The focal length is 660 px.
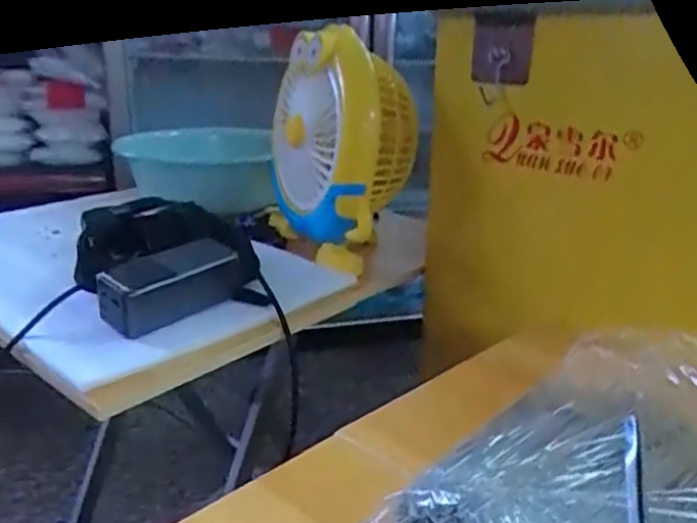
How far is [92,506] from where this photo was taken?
110.2 centimetres

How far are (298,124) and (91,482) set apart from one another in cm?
73.3

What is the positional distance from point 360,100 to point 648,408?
425 mm

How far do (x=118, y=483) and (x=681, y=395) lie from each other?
3.151 ft

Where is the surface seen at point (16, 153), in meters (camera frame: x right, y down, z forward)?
(-0.679, -0.221, 1.359)

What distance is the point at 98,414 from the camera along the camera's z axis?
51.2 centimetres

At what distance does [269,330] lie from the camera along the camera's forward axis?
25.21 inches

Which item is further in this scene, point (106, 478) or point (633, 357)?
point (106, 478)

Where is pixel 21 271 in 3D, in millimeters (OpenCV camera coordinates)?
(-375, 11, 761)

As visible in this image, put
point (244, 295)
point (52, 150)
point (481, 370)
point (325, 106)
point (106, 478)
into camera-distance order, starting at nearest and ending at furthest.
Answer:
point (481, 370)
point (244, 295)
point (325, 106)
point (106, 478)
point (52, 150)

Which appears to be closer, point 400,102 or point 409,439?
point 409,439

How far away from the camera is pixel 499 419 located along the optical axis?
1.486 feet

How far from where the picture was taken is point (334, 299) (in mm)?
695

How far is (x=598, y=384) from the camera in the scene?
0.451 meters

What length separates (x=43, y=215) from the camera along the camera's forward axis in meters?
0.899

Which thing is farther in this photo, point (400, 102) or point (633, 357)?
point (400, 102)

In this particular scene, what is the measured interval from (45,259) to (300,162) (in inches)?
12.30

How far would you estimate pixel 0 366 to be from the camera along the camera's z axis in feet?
4.325

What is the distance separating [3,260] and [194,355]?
350mm

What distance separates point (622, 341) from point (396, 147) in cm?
33.3

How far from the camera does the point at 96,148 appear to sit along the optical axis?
4.053 ft

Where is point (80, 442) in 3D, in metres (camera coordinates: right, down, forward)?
(-0.496, 0.335, 1.226)

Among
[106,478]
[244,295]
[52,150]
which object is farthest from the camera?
[52,150]
